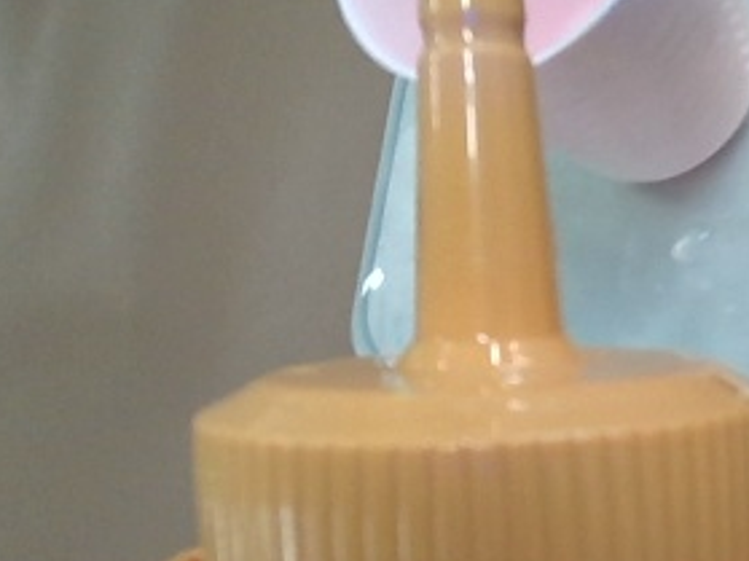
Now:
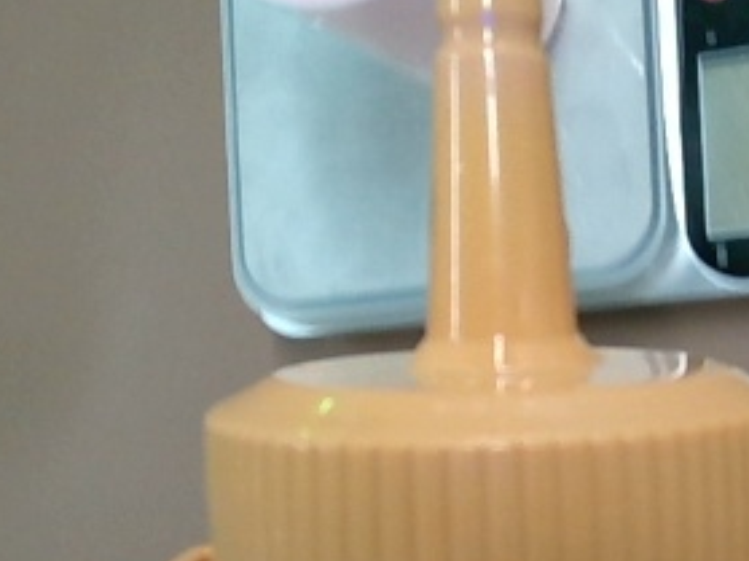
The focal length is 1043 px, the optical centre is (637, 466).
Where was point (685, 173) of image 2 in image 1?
out of view
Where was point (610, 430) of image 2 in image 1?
moved
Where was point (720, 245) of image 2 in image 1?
out of view
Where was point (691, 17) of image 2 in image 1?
out of view
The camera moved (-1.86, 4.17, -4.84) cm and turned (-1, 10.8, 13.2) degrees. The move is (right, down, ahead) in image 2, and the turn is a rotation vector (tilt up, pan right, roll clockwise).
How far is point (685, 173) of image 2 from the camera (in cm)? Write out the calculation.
Match in image 1: out of view, so can't triangulate
Depth by eye: about 31.2 cm
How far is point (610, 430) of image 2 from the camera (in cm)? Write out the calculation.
Match in image 1: it moved, so can't triangulate
Depth by eye: about 7.5 cm
